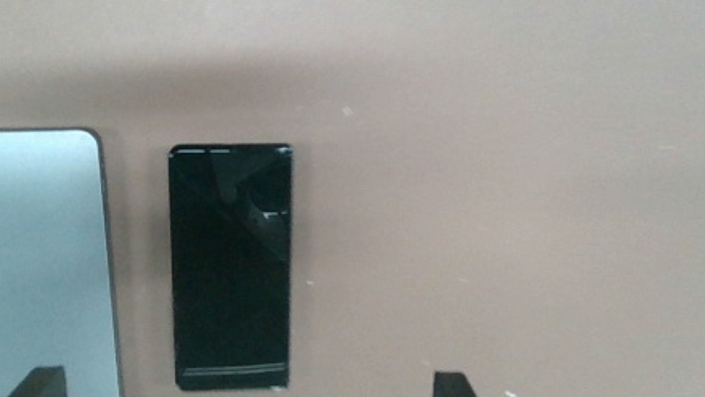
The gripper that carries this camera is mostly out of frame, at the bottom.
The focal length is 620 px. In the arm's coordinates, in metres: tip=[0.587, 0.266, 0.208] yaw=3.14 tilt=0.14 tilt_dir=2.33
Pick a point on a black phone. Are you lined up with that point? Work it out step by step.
Black phone: at (227, 188)
Spot straight below the gripper: (242, 187)
Gap right in the image ≈ -0.008 m
Gap up in the image ≈ 0.000 m
Image right, in the arm's axes = (cos(yaw), sin(yaw)) = (cos(3.14), sin(3.14)) = (-1.000, 0.002)
Image up, in the arm's axes = (-sin(yaw), cos(yaw)) = (-0.002, -1.000)
Move = gap right × image right + gap up × image up = -0.008 × (-1.000, 0.002) + 0.000 × (-0.002, -1.000) = (0.008, 0.000) m
New position = tip + move = (0.587, 0.266) + (0.008, 0.000) = (0.595, 0.266) m
Distance to move = √(0.008² + 0.000²) = 0.008 m
Lined up (within 0.02 m)? 0.008 < 0.02, so yes
